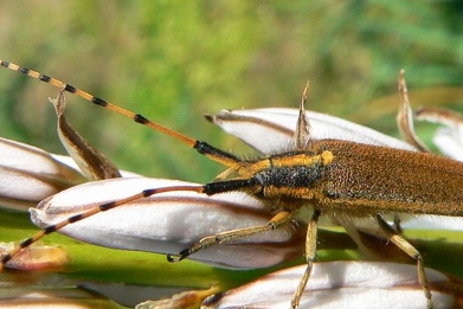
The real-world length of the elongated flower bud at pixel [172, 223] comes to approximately 15 mm.
